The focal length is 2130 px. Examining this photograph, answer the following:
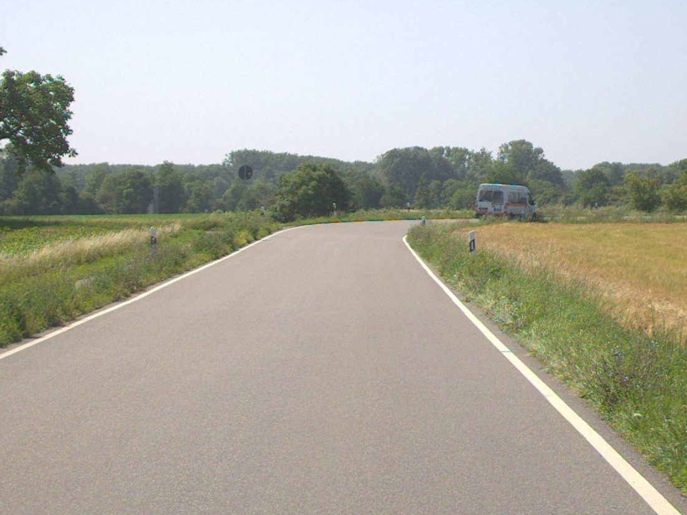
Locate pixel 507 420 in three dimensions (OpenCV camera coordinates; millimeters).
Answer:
(1187, 1175, 15394)

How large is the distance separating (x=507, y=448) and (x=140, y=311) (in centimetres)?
1757

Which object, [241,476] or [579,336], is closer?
[241,476]

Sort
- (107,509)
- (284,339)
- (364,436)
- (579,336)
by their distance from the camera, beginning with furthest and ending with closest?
1. (284,339)
2. (579,336)
3. (364,436)
4. (107,509)

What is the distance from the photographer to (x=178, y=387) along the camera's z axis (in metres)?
18.3

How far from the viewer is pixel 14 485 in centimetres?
1196

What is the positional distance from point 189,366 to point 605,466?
27.5 feet

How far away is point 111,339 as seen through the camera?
81.9ft

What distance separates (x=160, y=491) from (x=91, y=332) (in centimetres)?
1506

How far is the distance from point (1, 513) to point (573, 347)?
11625mm

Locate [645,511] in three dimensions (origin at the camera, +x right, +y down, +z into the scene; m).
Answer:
(1.54, 1.29, 10.82)

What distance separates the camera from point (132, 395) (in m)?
17.5

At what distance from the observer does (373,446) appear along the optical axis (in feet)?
44.8

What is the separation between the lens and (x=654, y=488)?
11.7m

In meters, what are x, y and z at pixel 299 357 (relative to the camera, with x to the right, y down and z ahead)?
(-0.44, 1.00, 21.40)

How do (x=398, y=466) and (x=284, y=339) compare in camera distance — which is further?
(x=284, y=339)

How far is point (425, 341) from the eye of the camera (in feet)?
81.6

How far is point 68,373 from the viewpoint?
2002 cm

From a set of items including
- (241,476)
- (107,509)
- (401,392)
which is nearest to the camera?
(107,509)

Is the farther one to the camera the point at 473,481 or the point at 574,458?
the point at 574,458

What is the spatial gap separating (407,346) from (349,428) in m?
8.95

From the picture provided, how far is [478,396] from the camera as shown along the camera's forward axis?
1741 cm

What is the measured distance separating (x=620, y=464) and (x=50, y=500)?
11.7ft
